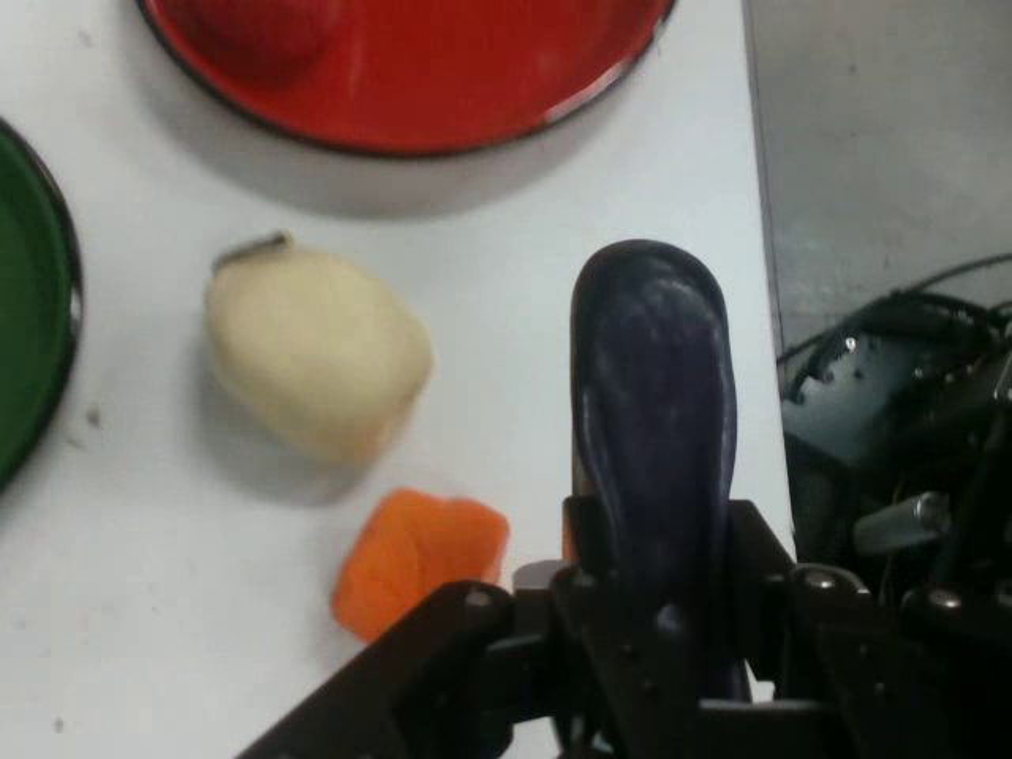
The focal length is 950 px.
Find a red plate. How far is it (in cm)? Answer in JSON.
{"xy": [413, 78], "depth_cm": 42.5}
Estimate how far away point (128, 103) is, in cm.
41.9
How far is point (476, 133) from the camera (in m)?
0.388
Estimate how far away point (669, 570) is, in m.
0.170
